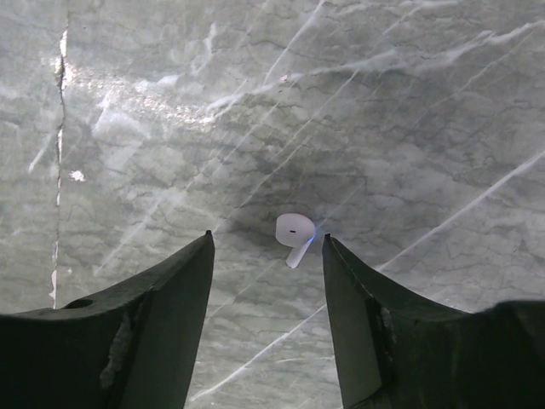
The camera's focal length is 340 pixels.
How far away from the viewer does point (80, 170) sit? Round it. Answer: 0.15 m
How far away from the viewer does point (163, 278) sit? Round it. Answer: 0.09 m
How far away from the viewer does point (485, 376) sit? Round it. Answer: 0.04 m
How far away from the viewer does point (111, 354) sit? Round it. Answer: 0.06 m
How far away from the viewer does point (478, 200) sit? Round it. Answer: 0.15 m
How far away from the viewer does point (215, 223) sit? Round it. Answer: 0.16 m
